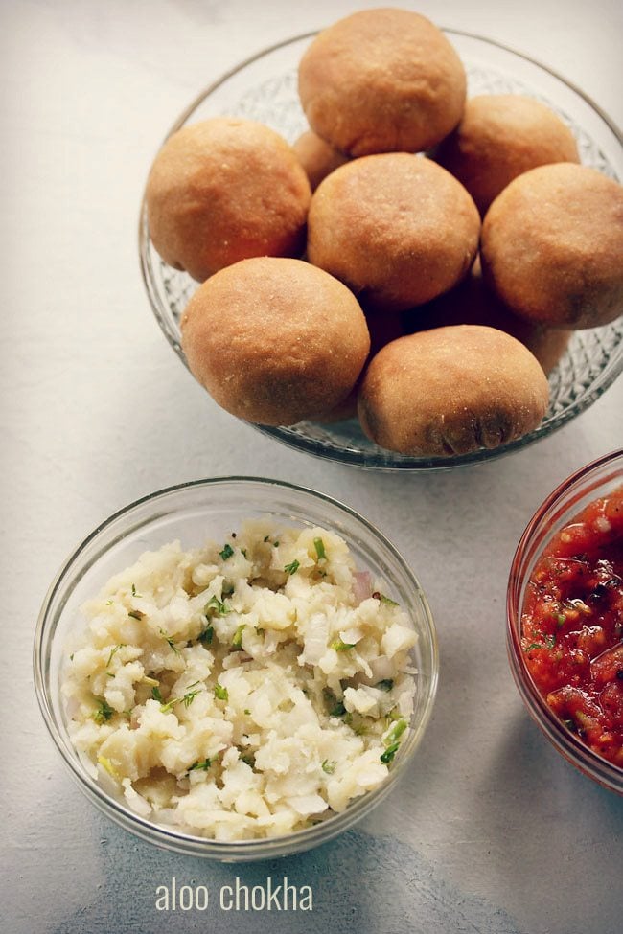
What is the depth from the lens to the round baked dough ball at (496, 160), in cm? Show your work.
Edge pixels: (450, 173), (556, 113)
Real size across the line of sight: about 3.6 cm
Apparent size = sqrt((556 - 450)^2 + (173 - 113)^2) = 122 px
Focal length: about 1640 px
Depth = focal length * real size / apparent size = 1640 * 3.6 / 122 = 48.4 cm
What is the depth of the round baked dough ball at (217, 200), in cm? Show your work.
Edge pixels: (144, 198), (311, 198)
Real size across the line of sight: about 4.8 cm
Apparent size = 311 - 144 = 167 px
Depth = focal length * real size / apparent size = 1640 * 4.8 / 167 = 47.1 cm
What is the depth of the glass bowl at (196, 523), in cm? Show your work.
Edge pixels: (32, 667), (438, 667)
Real size across the line of sight: about 12.0 cm
Apparent size = 438 - 32 = 406 px
Depth = focal length * real size / apparent size = 1640 * 12.0 / 406 = 48.5 cm
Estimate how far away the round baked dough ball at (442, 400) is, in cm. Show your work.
Edge pixels: (359, 391), (549, 391)
Real size across the line of sight: about 5.2 cm
Apparent size = 549 - 359 = 190 px
Depth = focal length * real size / apparent size = 1640 * 5.2 / 190 = 44.9 cm
